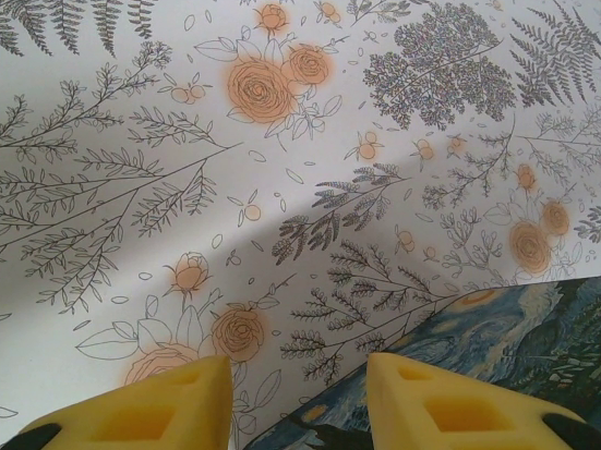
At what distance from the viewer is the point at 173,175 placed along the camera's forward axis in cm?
22.2

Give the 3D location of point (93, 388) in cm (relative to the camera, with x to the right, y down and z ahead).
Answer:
(-9.1, 7.2, 18.5)

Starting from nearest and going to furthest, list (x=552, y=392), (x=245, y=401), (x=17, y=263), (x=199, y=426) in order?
(x=199, y=426)
(x=552, y=392)
(x=17, y=263)
(x=245, y=401)

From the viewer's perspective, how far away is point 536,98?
35.6 cm

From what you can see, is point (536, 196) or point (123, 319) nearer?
point (123, 319)

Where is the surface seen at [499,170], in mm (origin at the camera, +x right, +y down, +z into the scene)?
(147, -41, 316)

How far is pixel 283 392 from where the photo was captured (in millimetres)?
216

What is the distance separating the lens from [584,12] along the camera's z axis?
42.2 cm

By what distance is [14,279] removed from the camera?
7.22 inches

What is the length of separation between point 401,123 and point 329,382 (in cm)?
17.5

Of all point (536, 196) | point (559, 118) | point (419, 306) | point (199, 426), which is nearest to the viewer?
point (199, 426)

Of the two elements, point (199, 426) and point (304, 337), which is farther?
point (304, 337)

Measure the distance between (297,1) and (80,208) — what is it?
0.644 feet

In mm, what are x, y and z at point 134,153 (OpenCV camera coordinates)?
(-86, -37, 217)

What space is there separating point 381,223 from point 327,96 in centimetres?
8.9

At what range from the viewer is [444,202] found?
0.947 ft

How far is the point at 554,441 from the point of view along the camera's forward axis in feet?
0.191

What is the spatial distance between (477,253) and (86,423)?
27.0cm

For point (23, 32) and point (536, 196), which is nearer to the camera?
point (23, 32)

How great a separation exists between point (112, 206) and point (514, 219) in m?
0.268

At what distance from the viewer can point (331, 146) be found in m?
0.265

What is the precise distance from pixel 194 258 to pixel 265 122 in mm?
92

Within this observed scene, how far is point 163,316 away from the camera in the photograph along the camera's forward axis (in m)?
0.203
